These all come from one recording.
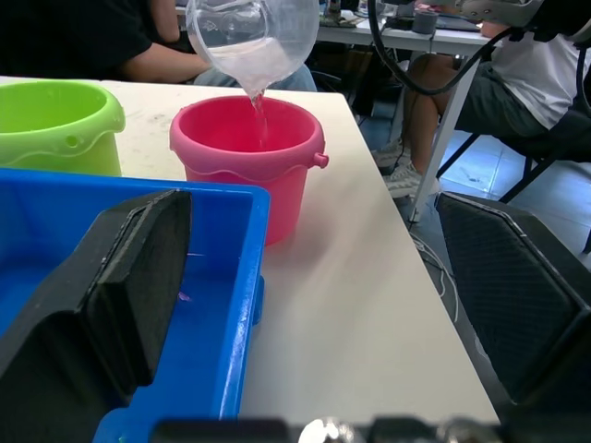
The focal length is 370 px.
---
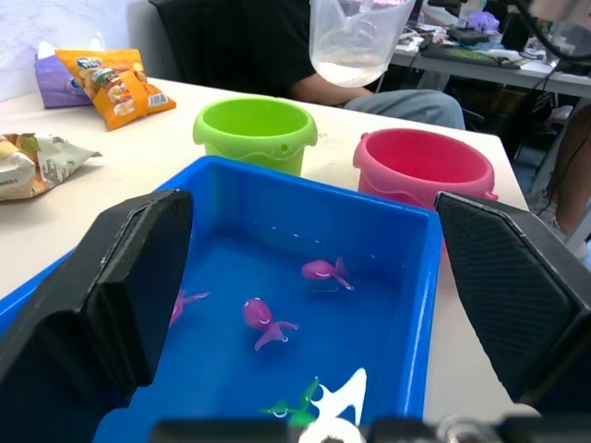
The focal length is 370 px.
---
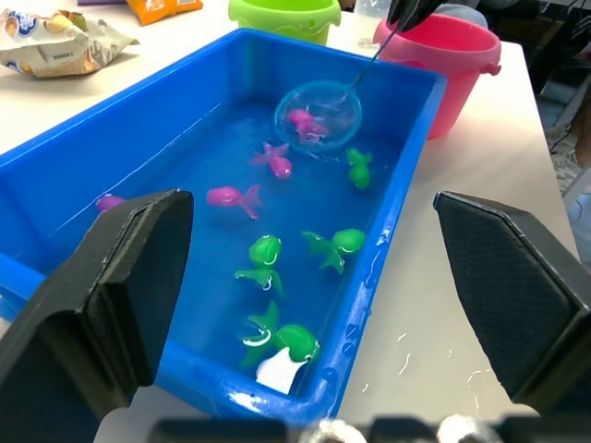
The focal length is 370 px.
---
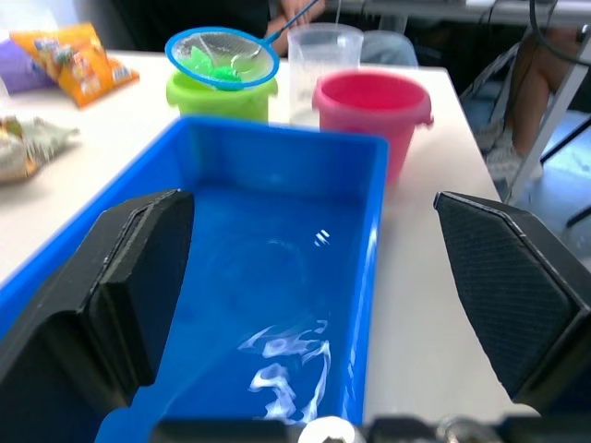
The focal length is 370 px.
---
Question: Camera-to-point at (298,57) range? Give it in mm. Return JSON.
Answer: {"result_mm": 475}

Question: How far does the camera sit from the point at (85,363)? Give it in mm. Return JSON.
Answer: {"result_mm": 59}

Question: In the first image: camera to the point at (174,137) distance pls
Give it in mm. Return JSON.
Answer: {"result_mm": 264}

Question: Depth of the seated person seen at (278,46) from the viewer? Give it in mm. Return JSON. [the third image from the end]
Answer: {"result_mm": 880}

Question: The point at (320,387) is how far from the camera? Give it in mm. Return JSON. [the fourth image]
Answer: {"result_mm": 221}

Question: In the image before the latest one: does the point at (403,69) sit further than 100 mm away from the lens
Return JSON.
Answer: {"result": true}

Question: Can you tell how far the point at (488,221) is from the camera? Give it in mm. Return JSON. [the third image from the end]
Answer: {"result_mm": 75}

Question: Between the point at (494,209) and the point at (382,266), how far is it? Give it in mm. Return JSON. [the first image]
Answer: {"result_mm": 240}

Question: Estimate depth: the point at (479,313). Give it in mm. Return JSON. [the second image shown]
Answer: {"result_mm": 78}

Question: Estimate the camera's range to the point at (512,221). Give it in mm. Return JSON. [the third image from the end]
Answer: {"result_mm": 71}

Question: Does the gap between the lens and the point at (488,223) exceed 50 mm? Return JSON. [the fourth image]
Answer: {"result": true}

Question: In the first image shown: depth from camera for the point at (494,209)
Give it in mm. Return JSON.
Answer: {"result_mm": 77}

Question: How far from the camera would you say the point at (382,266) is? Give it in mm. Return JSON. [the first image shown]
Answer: {"result_mm": 310}

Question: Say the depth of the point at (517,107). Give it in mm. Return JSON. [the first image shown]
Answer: {"result_mm": 1215}

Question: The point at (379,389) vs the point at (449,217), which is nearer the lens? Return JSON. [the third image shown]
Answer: {"result": "point at (449,217)"}

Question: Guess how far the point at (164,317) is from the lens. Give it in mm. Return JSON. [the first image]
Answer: {"result_mm": 75}

